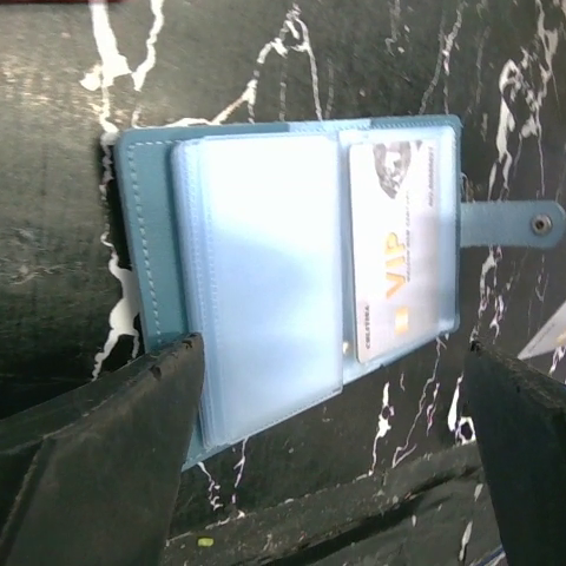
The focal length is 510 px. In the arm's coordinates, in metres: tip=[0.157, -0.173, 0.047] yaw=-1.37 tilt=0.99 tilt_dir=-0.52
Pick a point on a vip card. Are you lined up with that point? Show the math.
Vip card: pixel (397, 249)
Spot straight below the gripper: (270, 328)
Gap right in the image ≈ 0.066 m
Gap up in the image ≈ 0.020 m
Image right, in the arm's axes = (cos(yaw), sin(yaw)) = (cos(-1.37), sin(-1.37)) = (0.199, -0.980)
Image up, in the arm's axes = (-sin(yaw), cos(yaw)) = (0.980, 0.199)
Move = gap right × image right + gap up × image up = 0.066 × (0.199, -0.980) + 0.020 × (0.980, 0.199) = (0.033, -0.061) m
Goal = tip + move = (0.157, -0.173) + (0.033, -0.061) = (0.190, -0.234) m
Length of the move = √(0.033² + (-0.061)²) = 0.069 m
Lined up (within 0.02 m)? 0.069 ≥ 0.02, so no
